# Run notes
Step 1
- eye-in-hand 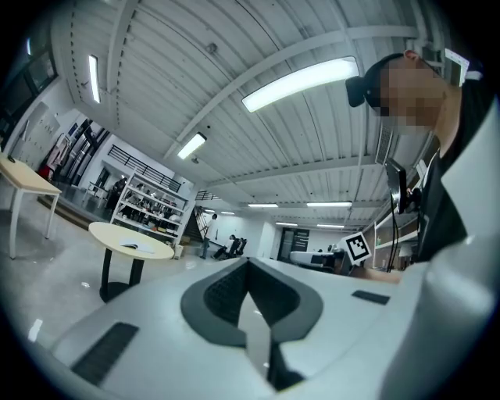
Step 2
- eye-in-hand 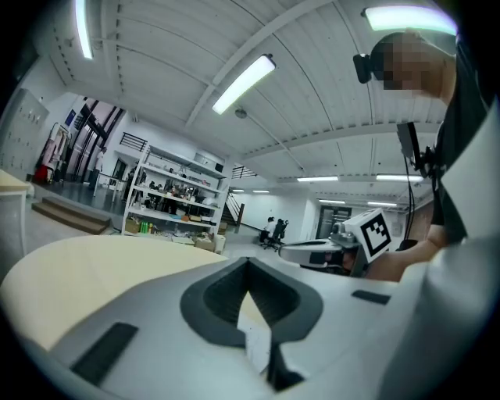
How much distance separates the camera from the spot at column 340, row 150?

2.21 m.

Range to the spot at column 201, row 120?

2.37 m.

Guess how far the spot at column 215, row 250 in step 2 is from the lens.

2.46 m.

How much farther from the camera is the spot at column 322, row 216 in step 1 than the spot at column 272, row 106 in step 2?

3.30 m.

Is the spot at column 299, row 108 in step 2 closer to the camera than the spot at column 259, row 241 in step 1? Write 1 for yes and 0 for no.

1

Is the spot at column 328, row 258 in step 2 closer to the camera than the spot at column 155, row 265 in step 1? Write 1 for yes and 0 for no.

1

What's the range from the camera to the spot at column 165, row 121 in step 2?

2.20 m.

